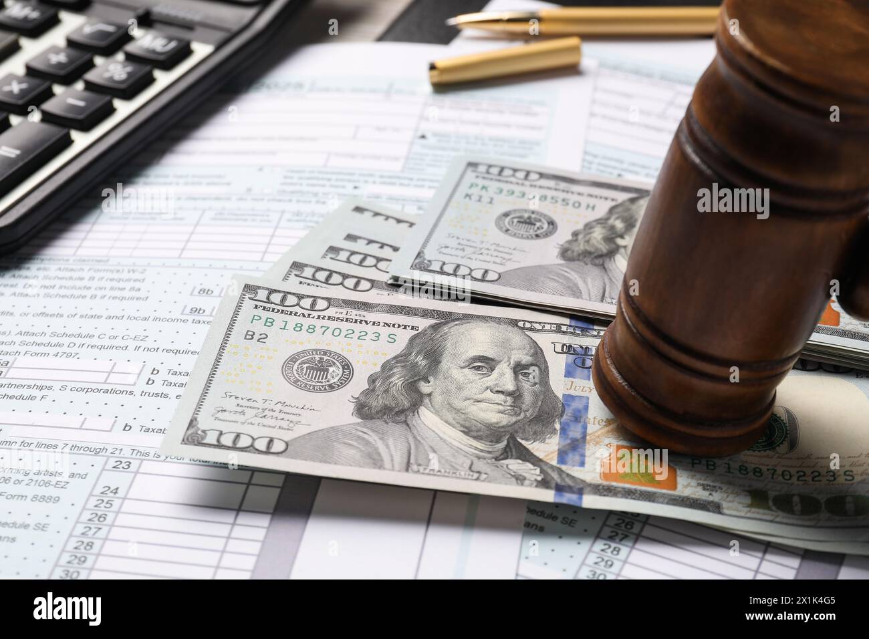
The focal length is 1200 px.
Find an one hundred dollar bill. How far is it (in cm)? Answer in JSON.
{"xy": [526, 236], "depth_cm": 32.9}
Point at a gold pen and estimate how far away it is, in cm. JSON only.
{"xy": [595, 20], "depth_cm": 41.4}
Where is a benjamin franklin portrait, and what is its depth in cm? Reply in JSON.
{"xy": [452, 408], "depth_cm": 27.8}
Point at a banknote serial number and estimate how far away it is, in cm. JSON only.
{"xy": [773, 471], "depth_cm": 26.9}
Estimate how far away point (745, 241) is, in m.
0.236
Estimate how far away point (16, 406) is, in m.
0.279
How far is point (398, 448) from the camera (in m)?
0.269
